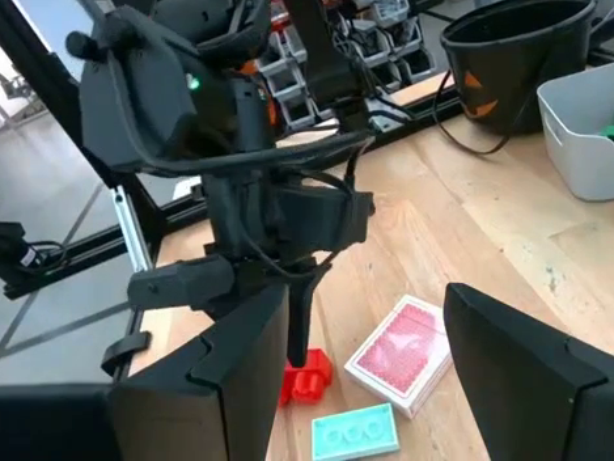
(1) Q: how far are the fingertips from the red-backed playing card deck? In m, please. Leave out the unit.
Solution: 0.251
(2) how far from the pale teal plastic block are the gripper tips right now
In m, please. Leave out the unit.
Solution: 0.245
